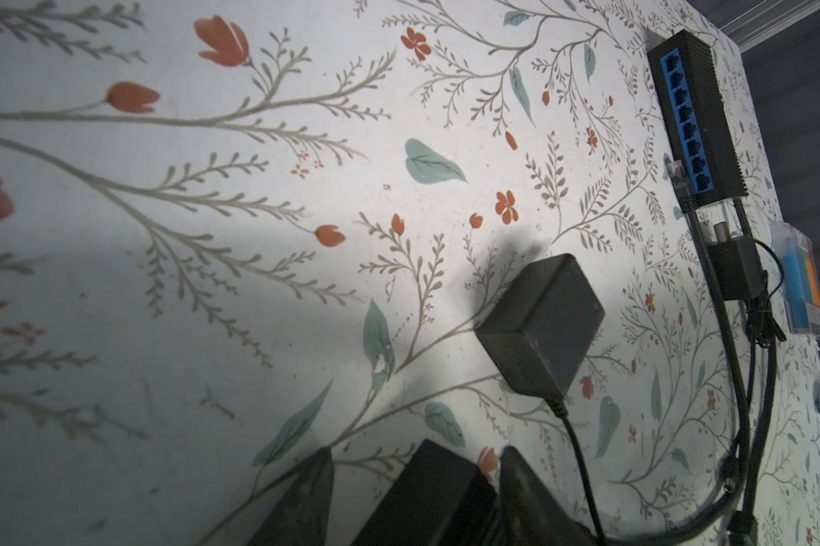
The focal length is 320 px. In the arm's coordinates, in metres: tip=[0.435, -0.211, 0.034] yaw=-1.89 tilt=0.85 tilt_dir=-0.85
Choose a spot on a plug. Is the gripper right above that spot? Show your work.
Plug: pixel (742, 527)
Spot straight below the gripper: (386, 454)
Error right in the image ≈ 0.283 m
Error up in the image ≈ -0.079 m
Image right, in the arm's axes = (cos(yaw), sin(yaw)) = (cos(-1.89), sin(-1.89)) = (-0.314, -0.949)
Image up, in the arm's axes = (-sin(yaw), cos(yaw)) = (0.949, -0.314)
Move = error right × image right + error up × image up = 0.283 × (-0.314, -0.949) + (-0.079) × (0.949, -0.314) = (-0.164, -0.244) m
New position = tip + move = (0.435, -0.211) + (-0.164, -0.244) = (0.271, -0.455) m
Distance to move = √((-0.164)² + (-0.244)²) = 0.294 m
Lined up (within 0.02 m)? 0.294 ≥ 0.02, so no
